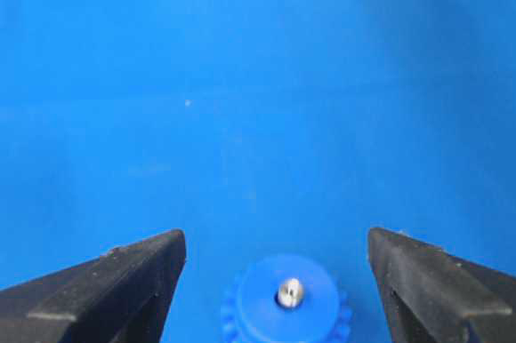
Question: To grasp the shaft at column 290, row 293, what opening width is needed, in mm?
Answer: About 12 millimetres.

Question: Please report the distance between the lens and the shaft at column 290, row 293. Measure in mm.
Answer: I'd estimate 269 millimetres.

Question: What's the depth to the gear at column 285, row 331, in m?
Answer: Around 0.262 metres.

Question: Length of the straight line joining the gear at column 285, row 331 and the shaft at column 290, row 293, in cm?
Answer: I'd say 1.8 centimetres.

